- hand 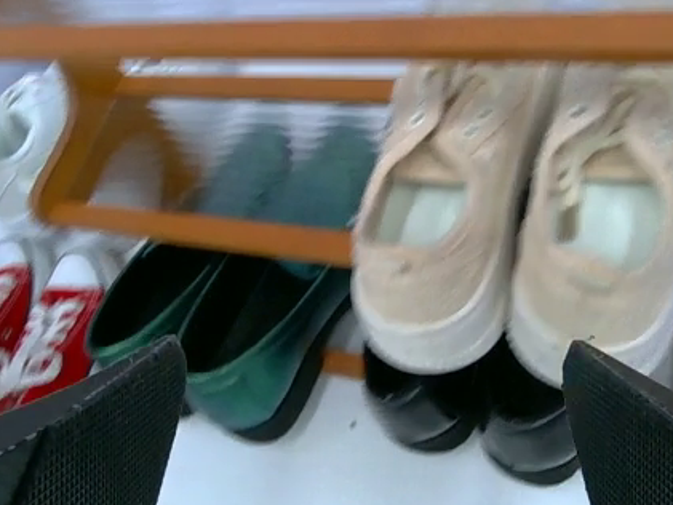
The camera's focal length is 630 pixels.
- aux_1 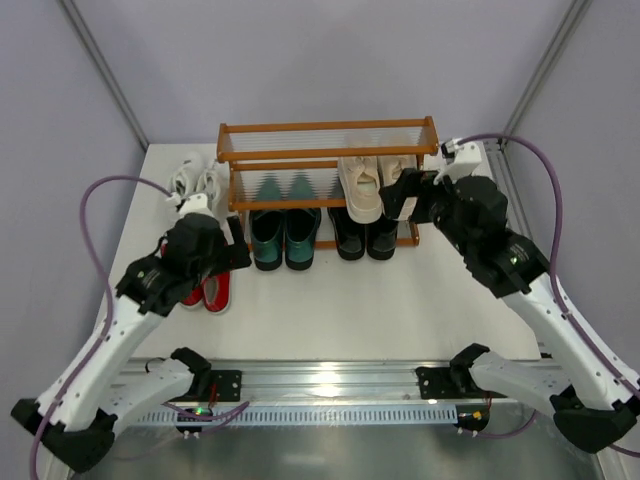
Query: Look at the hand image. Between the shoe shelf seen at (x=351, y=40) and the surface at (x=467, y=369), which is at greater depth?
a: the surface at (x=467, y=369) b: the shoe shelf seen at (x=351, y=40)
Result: a
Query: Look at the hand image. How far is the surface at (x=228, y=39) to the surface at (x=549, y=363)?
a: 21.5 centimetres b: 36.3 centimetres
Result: a
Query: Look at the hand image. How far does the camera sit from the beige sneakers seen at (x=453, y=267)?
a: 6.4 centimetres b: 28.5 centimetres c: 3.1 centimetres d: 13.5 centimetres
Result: b
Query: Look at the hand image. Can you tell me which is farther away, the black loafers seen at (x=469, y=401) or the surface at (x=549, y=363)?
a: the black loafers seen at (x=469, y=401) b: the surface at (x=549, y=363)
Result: a
